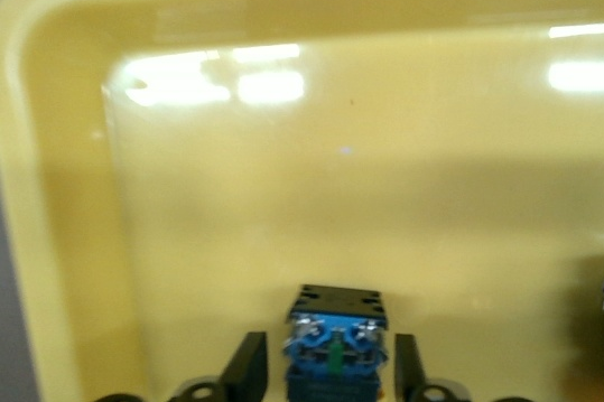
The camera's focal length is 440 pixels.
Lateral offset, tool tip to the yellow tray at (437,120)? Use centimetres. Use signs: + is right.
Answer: 4.1
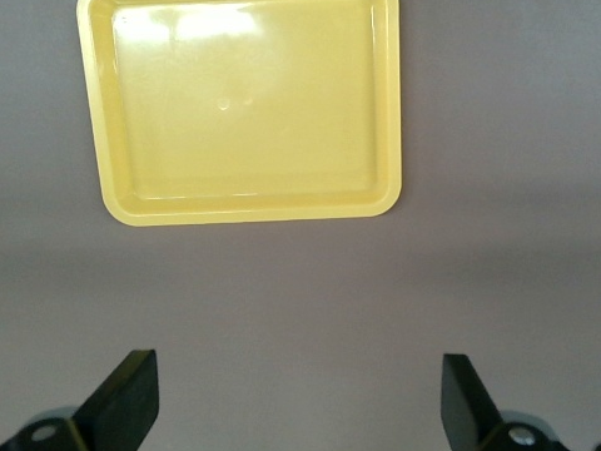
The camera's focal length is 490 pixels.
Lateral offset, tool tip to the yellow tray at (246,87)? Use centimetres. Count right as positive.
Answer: -8.7
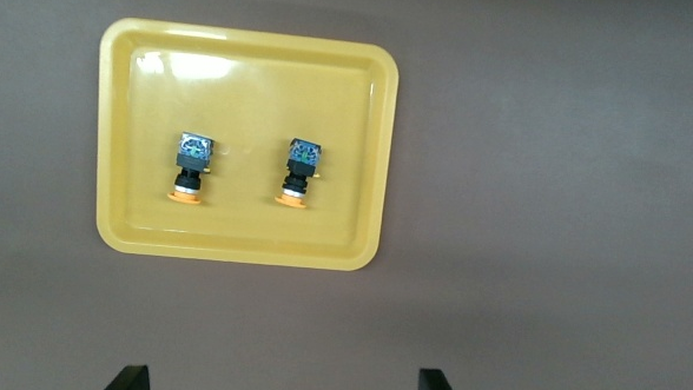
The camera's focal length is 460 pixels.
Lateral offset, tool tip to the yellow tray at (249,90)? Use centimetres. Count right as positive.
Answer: -6.8
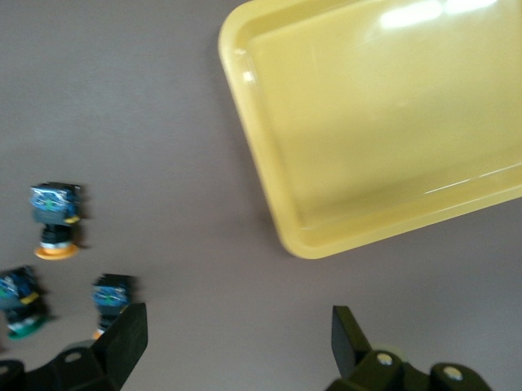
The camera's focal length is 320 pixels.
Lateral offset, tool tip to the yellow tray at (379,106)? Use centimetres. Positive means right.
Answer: 13.8
